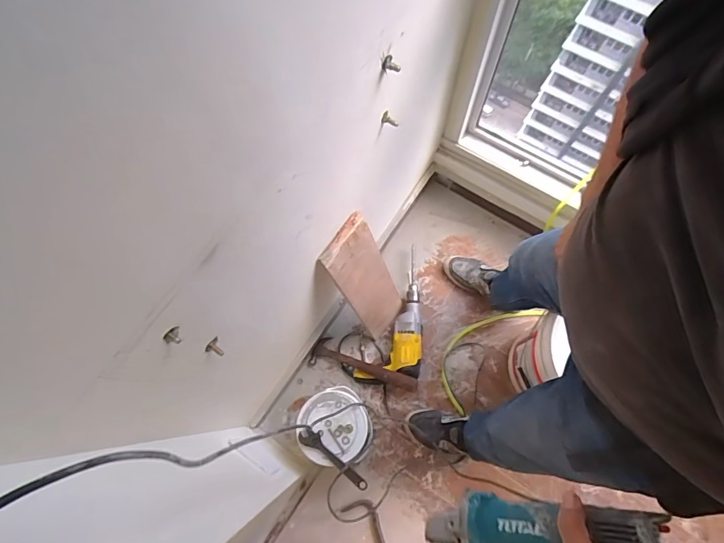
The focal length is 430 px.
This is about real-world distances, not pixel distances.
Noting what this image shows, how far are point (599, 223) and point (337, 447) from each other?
85.0 centimetres

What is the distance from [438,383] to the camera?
123.2 cm

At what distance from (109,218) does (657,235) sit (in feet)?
1.578

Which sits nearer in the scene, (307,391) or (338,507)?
(338,507)

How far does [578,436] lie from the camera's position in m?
0.544

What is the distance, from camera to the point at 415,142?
1.045 meters

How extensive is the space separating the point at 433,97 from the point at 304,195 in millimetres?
491

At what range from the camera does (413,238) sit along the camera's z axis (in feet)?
4.415

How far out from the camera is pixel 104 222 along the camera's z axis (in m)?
0.441

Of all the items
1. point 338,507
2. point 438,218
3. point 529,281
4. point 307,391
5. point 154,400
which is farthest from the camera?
point 438,218

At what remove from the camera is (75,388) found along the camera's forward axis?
1.476ft

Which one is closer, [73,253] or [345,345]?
[73,253]

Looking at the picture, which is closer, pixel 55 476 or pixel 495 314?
pixel 55 476

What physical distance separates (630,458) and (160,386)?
0.587 metres

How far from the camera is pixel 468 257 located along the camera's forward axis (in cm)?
134.2

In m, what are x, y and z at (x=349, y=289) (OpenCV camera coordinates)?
(-0.031, 0.042, 1.021)

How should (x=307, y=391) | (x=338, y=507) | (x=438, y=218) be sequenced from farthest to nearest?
(x=438, y=218), (x=307, y=391), (x=338, y=507)

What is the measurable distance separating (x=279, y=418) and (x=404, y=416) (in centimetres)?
35.8

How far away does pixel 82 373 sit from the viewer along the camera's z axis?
1.498 ft

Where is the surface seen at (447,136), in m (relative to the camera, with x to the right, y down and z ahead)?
(0.248, -0.391, 1.231)

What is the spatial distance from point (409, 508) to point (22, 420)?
98.8 cm

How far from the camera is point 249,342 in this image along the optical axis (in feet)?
2.615

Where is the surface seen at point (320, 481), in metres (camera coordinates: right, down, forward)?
(-0.116, 0.585, 1.186)
